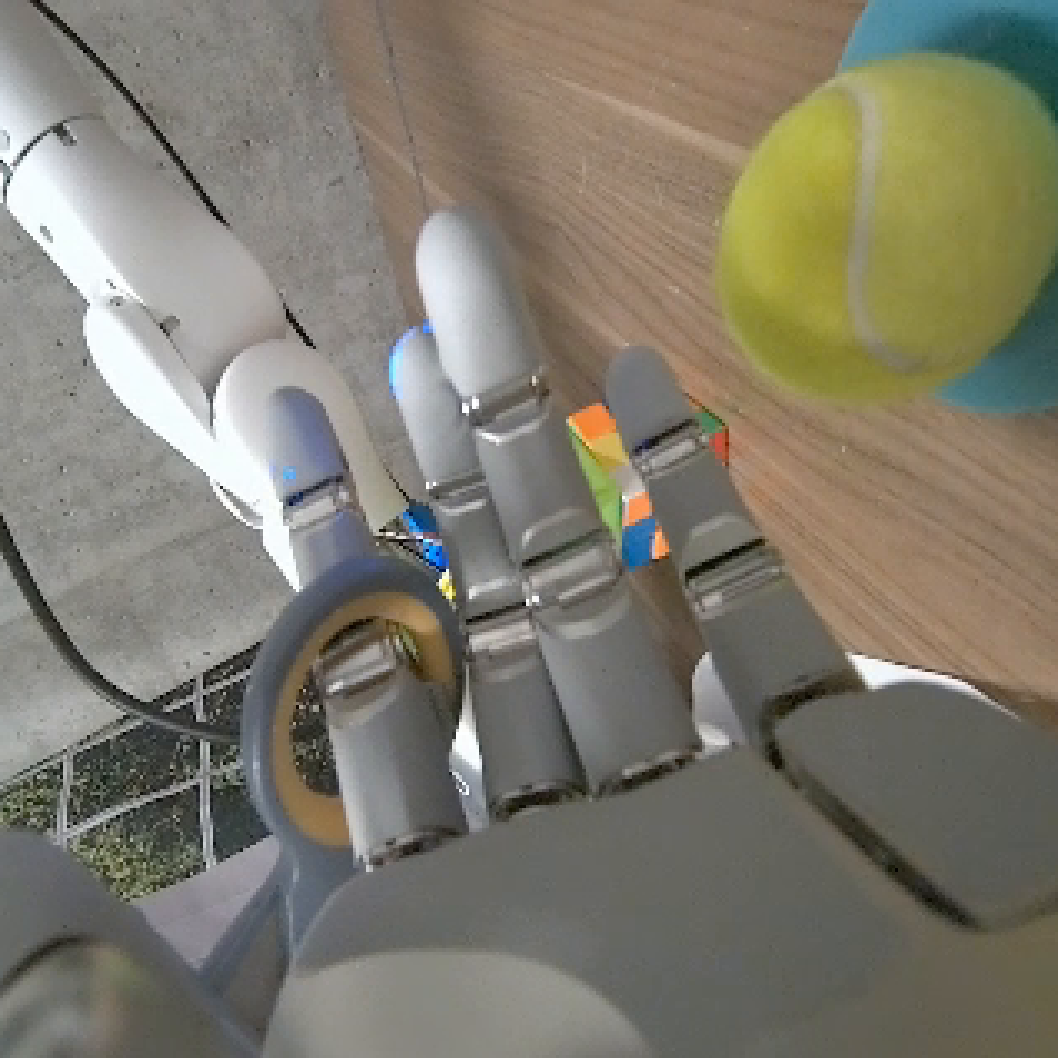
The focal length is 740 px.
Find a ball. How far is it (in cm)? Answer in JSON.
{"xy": [896, 217], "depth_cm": 14.2}
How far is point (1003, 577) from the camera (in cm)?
22.0
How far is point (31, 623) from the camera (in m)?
1.025
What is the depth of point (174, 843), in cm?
92.2
